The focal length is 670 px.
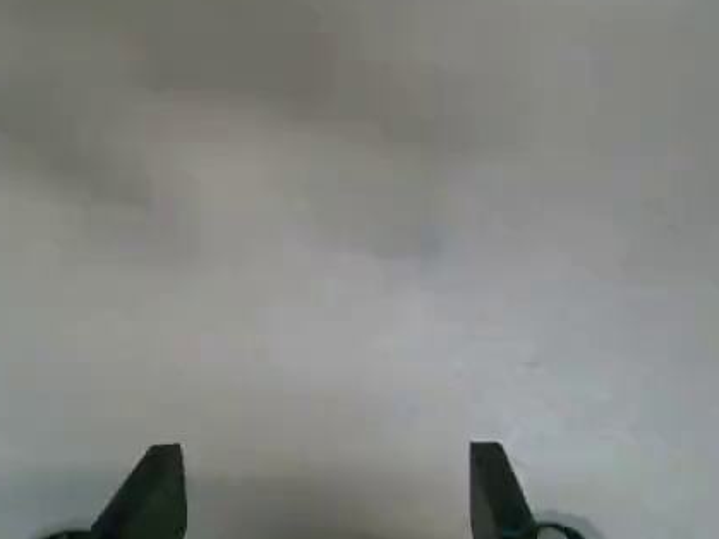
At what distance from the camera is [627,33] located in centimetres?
18.7

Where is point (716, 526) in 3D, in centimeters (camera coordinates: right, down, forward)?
(12.7, 9.1, 23.9)

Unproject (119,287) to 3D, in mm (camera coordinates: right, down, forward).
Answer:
(-73, 5, 205)

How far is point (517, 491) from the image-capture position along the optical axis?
0.401 ft

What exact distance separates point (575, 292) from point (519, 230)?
0.093ft

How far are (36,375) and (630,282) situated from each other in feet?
0.624

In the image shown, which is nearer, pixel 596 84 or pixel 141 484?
pixel 141 484

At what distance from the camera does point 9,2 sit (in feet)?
0.584

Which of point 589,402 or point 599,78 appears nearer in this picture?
point 599,78

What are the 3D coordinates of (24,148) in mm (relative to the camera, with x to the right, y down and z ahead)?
(-97, -35, 191)

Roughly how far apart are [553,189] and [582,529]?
123mm

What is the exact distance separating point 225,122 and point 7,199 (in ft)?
0.225

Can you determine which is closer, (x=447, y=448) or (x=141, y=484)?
(x=141, y=484)

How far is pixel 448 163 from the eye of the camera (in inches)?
7.76

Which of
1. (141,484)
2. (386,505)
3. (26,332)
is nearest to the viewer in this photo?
(141,484)

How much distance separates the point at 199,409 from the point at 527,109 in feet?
0.457

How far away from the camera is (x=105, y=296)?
0.205 meters

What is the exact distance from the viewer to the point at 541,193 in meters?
0.201

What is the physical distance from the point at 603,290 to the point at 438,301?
0.174 feet

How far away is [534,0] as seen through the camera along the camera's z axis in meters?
0.183

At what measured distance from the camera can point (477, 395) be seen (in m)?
0.220

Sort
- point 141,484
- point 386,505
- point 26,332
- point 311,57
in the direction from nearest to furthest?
point 141,484
point 311,57
point 26,332
point 386,505

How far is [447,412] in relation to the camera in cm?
22.2
